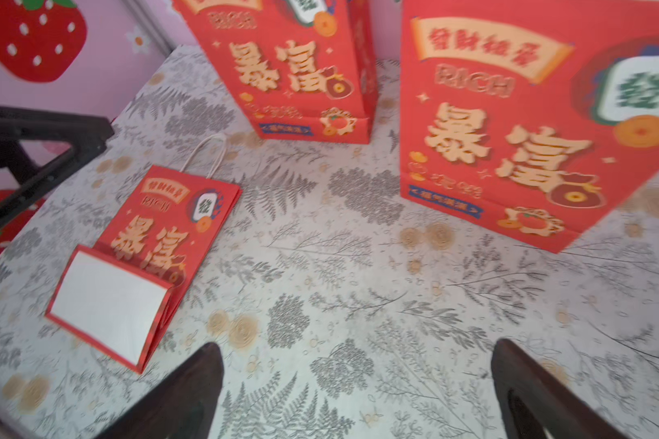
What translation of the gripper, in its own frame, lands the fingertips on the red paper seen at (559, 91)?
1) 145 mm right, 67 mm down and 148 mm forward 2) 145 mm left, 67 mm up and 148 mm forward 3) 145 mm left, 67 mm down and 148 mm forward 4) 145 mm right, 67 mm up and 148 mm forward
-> 4) 145 mm right, 67 mm up and 148 mm forward
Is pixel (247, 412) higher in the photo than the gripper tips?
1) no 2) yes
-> 1) no
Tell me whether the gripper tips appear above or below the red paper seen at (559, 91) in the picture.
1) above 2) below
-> 2) below
